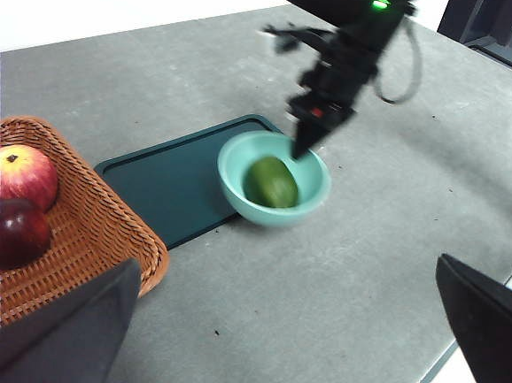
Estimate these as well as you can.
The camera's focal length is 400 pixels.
Compared with the wicker basket at x=97, y=232, the jaws are further to the right in the image.
In this shot, the vertical image direction of the teal bowl at x=246, y=148 with respect to the wicker basket at x=97, y=232 is up.
In this photo, the way the teal bowl at x=246, y=148 must go, left or right, to reach the wicker basket at x=97, y=232 is left.
